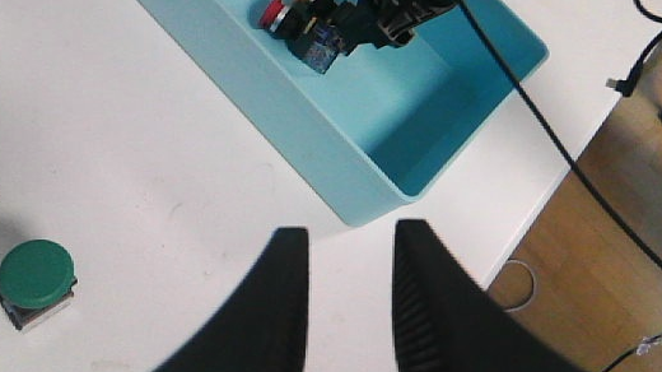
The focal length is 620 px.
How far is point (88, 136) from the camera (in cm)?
47.5
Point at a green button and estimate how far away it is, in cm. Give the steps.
Location: (35, 274)
Endpoints: (35, 241), (35, 308)
Size in pixels = 308 - 241 = 67 px
Real size ≈ 3.7 cm
Depth = focal length · real size / size in pixels = 620 · 3.7 / 67 = 34.2 cm
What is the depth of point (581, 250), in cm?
158.7
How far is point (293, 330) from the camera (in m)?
0.089
